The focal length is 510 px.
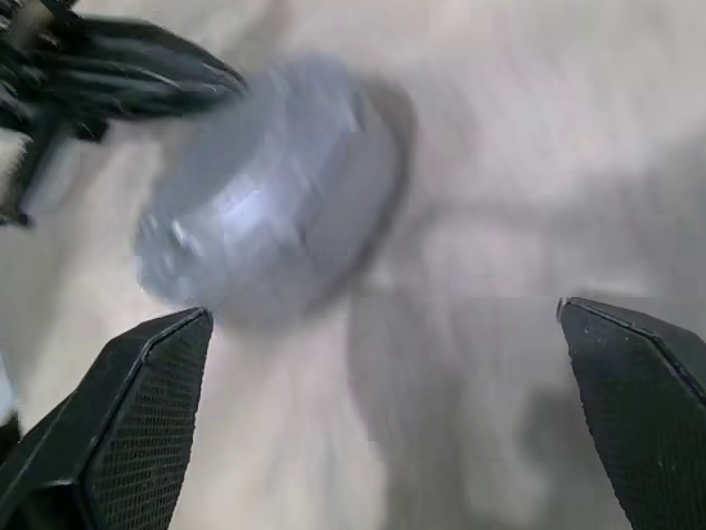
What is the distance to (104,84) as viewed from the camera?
0.510 feet

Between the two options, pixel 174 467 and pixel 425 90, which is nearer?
pixel 174 467

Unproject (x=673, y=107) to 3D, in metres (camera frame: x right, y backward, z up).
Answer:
(0.075, -0.120, 0.037)

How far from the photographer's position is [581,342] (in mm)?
91

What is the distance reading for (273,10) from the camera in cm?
25.8

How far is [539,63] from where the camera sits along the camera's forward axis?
14.8 centimetres

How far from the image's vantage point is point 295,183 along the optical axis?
0.435 feet

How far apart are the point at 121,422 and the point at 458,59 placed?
0.491ft

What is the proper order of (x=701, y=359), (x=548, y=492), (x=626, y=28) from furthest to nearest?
1. (x=626, y=28)
2. (x=548, y=492)
3. (x=701, y=359)

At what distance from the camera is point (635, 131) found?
0.405 ft

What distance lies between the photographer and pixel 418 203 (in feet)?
0.49

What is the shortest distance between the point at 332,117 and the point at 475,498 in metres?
0.10

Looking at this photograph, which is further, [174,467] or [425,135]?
[425,135]

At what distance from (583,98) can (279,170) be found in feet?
0.27

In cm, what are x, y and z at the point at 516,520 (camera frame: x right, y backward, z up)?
(3.4, -10.5, -5.3)

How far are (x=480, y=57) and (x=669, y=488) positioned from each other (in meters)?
0.13

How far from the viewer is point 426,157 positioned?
15.6 centimetres

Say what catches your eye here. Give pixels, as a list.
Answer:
- squat round motor housing (323, 245)
